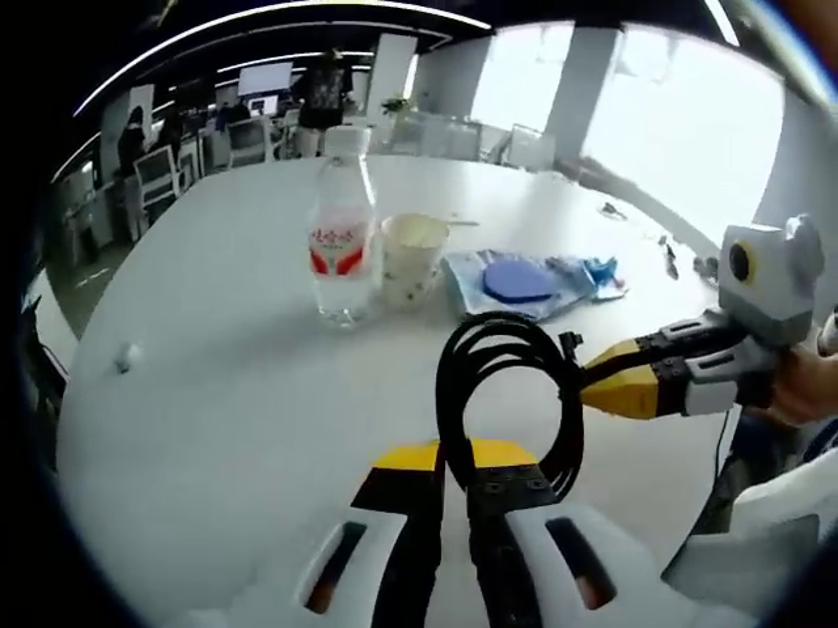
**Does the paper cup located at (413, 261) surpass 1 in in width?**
yep

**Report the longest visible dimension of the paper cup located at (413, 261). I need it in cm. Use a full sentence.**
In real life, the paper cup located at (413, 261) is about 10 cm long.

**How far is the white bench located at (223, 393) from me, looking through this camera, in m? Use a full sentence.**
In this image, the depth of the white bench located at (223, 393) is roughly 0.17 m.

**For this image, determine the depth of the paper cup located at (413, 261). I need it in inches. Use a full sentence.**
Measured from the camera, the paper cup located at (413, 261) is 9 in away.

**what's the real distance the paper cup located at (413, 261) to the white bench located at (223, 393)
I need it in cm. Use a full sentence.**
The distance from the paper cup located at (413, 261) to the white bench located at (223, 393) is 21 cm.

